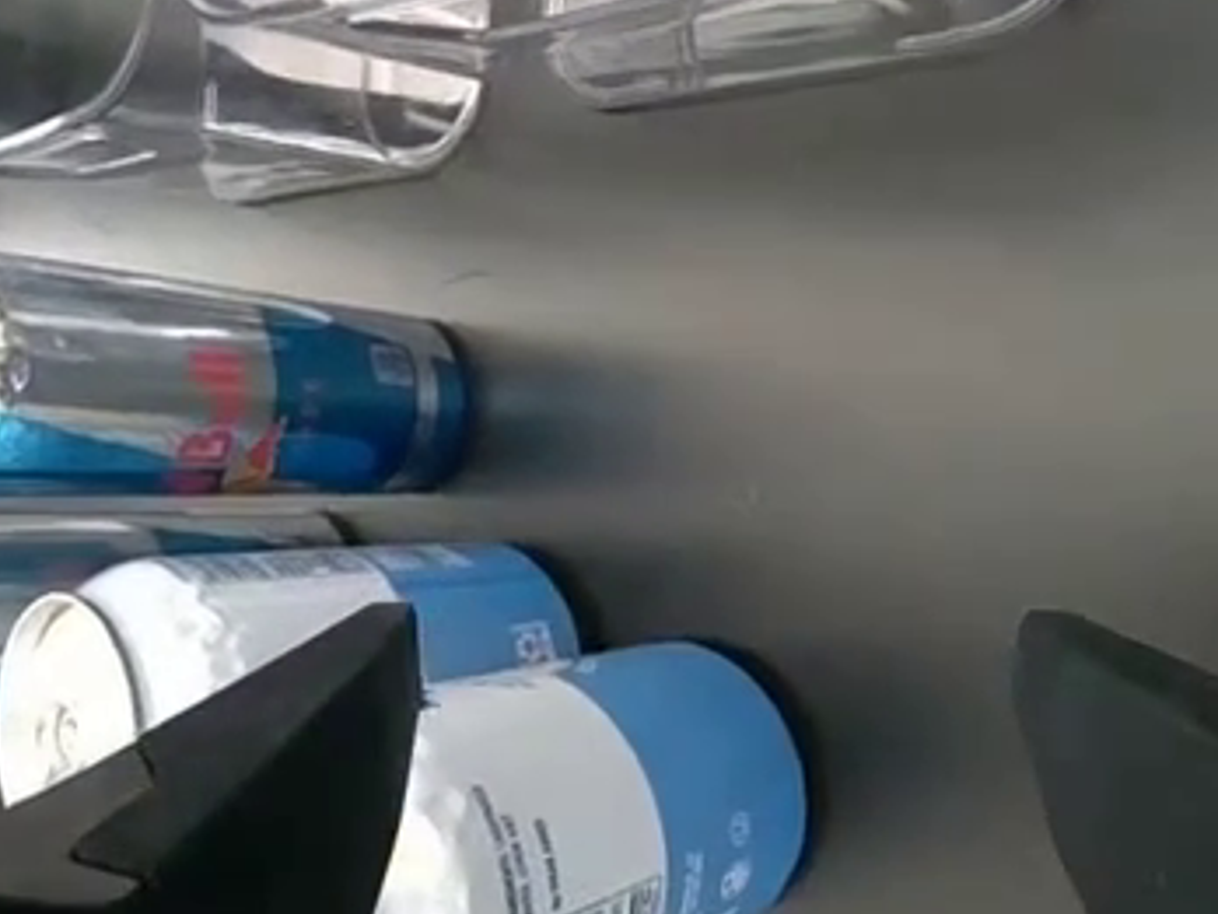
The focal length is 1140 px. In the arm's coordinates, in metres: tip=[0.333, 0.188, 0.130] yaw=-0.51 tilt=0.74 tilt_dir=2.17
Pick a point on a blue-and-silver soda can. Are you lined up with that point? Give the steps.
Blue-and-silver soda can: pixel (68, 379)
Where the gripper would land, going straight down: (1119, 514)
Gap right in the image ~ -0.177 m
Gap up in the image ~ 0.025 m
Image right, in the arm's axes = (cos(yaw), sin(yaw)) = (cos(-0.51), sin(-0.51)) = (0.873, -0.488)
Image up, in the arm's axes = (-sin(yaw), cos(yaw)) = (0.488, 0.873)
Move = gap right * image right + gap up * image up = -0.177 * (0.873, -0.488) + 0.025 * (0.488, 0.873) = (-0.142, 0.108) m
New position = tip + move = (0.333, 0.188) + (-0.142, 0.108) = (0.191, 0.296) m
Distance to move = sqrt((-0.142)**2 + 0.108**2) = 0.178 m
Lined up (within 0.02 m)? 0.178 >= 0.02, so no
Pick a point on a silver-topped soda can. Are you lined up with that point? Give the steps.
Silver-topped soda can: pixel (131, 646)
Where the gripper would land, going straight down: (1119, 514)
Gap right in the image ~ -0.144 m
Gap up in the image ~ -0.025 m
Image right, in the arm's axes = (cos(yaw), sin(yaw)) = (cos(-0.51), sin(-0.51)) = (0.873, -0.488)
Image up, in the arm's axes = (-sin(yaw), cos(yaw)) = (0.488, 0.873)
Move = gap right * image right + gap up * image up = -0.144 * (0.873, -0.488) + (-0.025) * (0.488, 0.873) = (-0.138, 0.048) m
New position = tip + move = (0.333, 0.188) + (-0.138, 0.048) = (0.195, 0.236) m
Distance to move = sqrt((-0.138)**2 + 0.048**2) = 0.146 m
Lined up (within 0.02 m)? 0.146 >= 0.02, so no
